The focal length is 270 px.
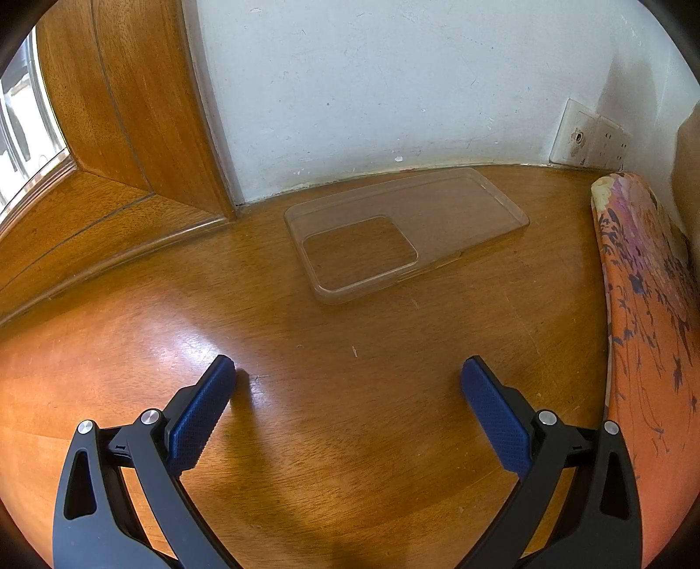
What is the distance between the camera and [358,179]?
0.629ft

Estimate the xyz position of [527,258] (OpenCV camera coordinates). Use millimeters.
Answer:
(120, -21, 149)

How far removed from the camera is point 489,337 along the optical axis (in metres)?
0.121

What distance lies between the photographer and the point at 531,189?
0.645 feet

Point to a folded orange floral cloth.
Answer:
[652, 332]

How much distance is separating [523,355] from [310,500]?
4.74 inches

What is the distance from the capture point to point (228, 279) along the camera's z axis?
0.463 feet

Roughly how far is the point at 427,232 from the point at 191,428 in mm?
157

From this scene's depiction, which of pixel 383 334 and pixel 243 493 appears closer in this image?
pixel 243 493

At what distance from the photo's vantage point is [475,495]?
3.16 inches

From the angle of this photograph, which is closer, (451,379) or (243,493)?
(243,493)

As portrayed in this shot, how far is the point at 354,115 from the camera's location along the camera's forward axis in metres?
0.156

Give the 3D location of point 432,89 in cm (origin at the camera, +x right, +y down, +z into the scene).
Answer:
(6.5, -15.2, 15.6)

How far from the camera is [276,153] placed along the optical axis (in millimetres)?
161

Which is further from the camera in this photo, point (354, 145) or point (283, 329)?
point (354, 145)

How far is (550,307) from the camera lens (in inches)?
5.07

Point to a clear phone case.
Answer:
(407, 231)

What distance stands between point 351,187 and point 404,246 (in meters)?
0.066

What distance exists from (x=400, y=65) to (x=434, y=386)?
0.653ft

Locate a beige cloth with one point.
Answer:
(689, 175)
